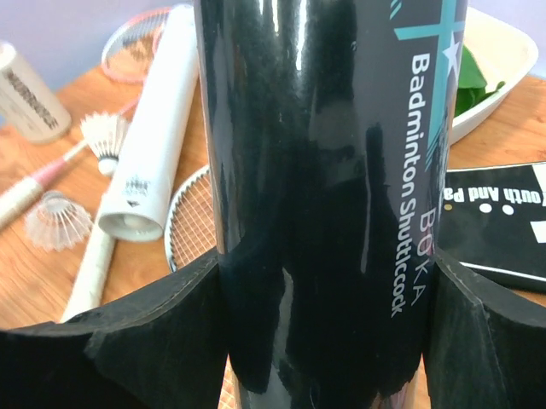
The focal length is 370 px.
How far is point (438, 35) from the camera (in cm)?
7.6
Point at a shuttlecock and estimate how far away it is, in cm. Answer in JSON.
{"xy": [59, 223], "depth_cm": 42.6}
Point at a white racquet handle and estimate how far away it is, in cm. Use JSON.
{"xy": [8, 206], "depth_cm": 45.2}
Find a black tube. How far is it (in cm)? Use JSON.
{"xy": [328, 78], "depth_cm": 7.2}
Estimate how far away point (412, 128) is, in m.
0.080
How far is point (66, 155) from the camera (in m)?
0.500
